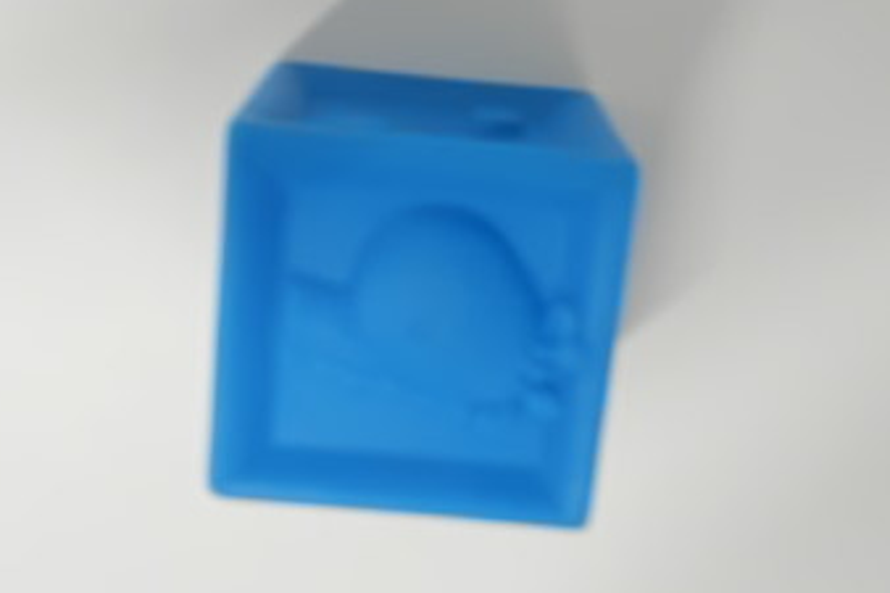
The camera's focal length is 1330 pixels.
Query: What width must the gripper clear to close on the blue cube @ (x=427, y=230)?
Result: 2.0 inches
